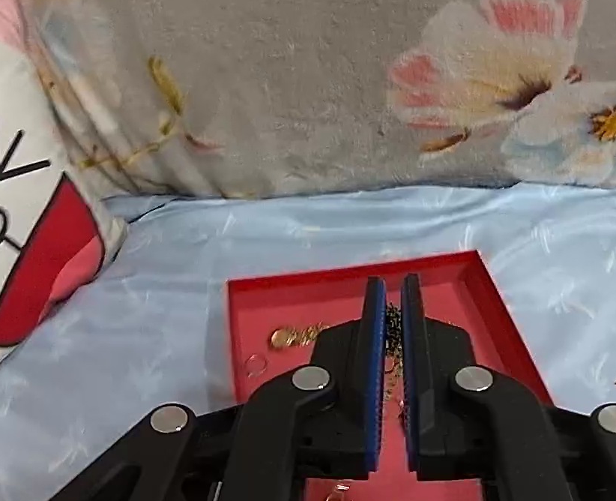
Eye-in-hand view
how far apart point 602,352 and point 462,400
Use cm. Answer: approx 42.1 centimeters
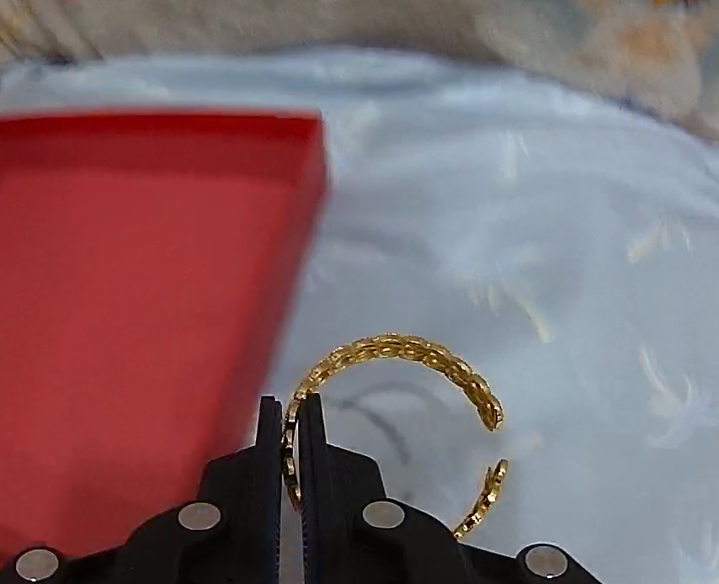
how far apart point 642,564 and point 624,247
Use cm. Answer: approx 14.7 centimeters
